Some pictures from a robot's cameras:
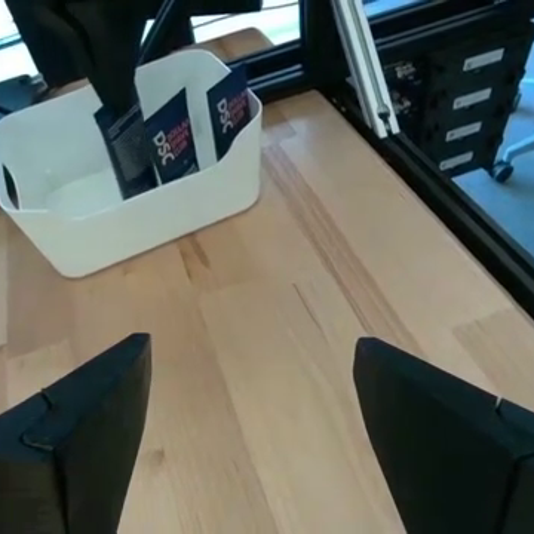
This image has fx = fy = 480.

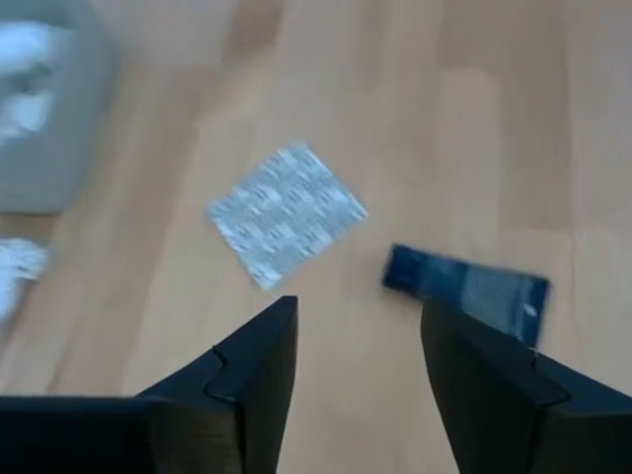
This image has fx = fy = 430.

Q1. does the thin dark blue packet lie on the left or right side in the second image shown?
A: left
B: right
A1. B

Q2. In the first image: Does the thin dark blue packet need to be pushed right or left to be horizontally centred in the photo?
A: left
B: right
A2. B

